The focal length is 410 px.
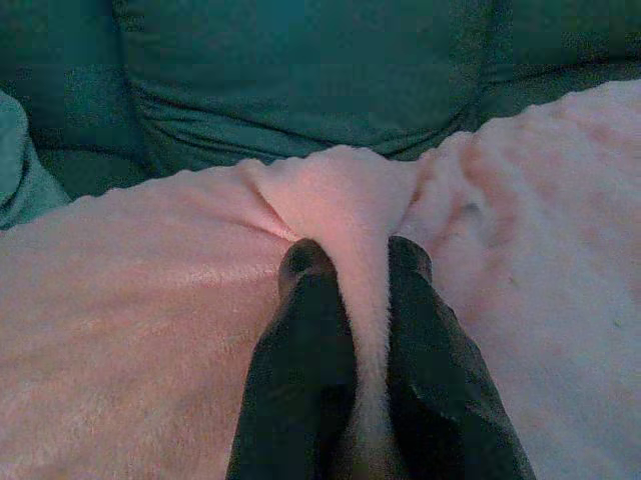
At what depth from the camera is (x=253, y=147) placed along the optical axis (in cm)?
48.6

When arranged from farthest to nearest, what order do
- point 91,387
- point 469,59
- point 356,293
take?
1. point 469,59
2. point 91,387
3. point 356,293

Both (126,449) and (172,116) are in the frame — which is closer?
(126,449)

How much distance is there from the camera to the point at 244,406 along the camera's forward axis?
57mm

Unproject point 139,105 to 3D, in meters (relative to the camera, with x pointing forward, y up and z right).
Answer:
(0.480, 0.160, -0.220)

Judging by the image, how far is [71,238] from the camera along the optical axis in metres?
0.13

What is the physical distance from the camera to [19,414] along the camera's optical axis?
89mm

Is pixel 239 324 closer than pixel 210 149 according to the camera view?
Yes

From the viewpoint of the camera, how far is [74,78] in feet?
1.56

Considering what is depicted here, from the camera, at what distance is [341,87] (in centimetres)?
48.4

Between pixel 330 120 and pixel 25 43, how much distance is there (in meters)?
0.36

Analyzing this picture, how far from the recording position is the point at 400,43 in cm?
48.7

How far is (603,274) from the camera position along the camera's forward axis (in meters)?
0.11

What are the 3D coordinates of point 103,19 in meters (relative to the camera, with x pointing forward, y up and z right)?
(0.452, 0.248, -0.248)

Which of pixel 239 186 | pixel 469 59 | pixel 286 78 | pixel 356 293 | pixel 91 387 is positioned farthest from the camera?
pixel 469 59

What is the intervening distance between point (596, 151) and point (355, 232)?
121 millimetres

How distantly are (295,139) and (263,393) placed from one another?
461 mm

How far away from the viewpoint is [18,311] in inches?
4.39

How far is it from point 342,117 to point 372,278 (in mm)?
459

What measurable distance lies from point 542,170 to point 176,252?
12.4cm

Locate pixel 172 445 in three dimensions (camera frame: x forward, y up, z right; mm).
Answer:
(77, -39, -29)

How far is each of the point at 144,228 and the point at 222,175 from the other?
0.097 ft

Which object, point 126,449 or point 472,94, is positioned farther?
point 472,94
